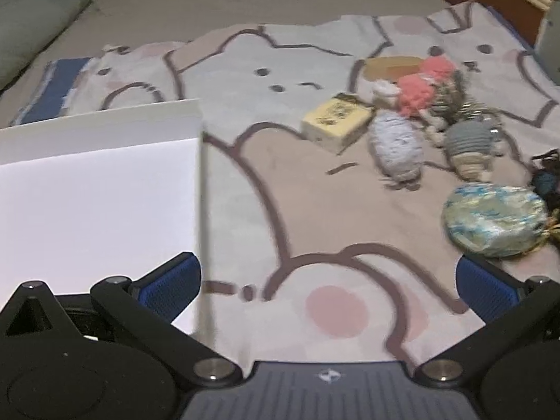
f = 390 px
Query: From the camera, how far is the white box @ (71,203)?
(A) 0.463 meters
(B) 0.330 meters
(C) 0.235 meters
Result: (B)
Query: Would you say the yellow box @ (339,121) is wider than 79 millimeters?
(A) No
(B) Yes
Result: (A)
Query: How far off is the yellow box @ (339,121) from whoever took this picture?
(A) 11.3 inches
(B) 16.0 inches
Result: (B)
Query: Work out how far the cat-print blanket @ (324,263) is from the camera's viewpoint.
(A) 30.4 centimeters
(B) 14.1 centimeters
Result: (A)
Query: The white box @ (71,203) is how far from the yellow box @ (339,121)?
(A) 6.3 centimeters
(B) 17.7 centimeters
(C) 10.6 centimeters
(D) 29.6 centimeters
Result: (D)
